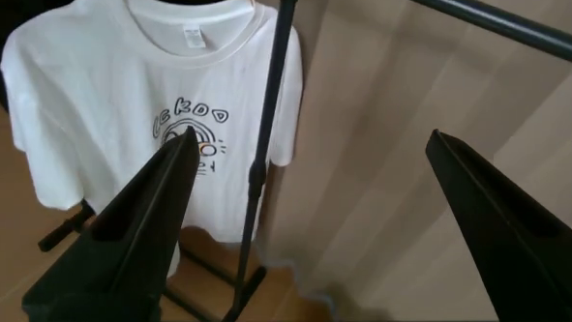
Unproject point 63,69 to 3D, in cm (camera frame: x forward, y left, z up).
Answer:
(51.9, 37.4, 15.5)

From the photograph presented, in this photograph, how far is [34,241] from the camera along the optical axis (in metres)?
1.117

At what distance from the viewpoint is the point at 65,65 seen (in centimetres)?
51.7

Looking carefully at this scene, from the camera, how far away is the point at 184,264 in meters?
1.204

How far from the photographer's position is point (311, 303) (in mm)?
1218

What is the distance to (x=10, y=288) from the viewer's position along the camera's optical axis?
3.308ft

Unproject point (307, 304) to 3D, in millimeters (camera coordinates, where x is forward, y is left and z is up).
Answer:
(1212, -85, -558)

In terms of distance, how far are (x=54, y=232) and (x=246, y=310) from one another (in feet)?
2.463

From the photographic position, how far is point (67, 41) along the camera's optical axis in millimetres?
495

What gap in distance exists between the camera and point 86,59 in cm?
52.4

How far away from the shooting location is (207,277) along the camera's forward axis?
1191 mm

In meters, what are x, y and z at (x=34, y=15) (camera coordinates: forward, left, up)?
(0.465, 0.380, 0.219)

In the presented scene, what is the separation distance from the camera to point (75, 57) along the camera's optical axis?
1.690ft
